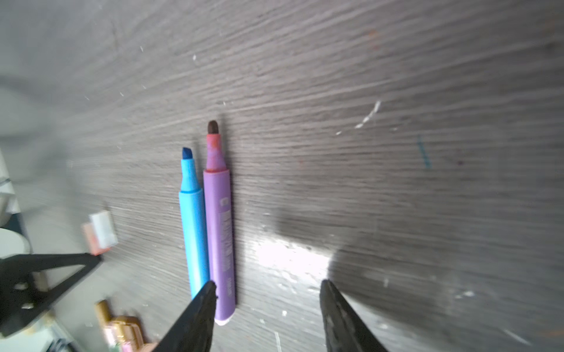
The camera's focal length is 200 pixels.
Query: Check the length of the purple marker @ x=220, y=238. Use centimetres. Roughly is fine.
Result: ~9 centimetres.
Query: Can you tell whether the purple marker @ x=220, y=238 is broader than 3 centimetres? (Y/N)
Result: N.
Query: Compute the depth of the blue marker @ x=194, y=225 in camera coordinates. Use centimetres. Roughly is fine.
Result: ~12 centimetres.
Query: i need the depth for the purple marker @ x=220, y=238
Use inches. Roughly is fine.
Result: ~5 inches.
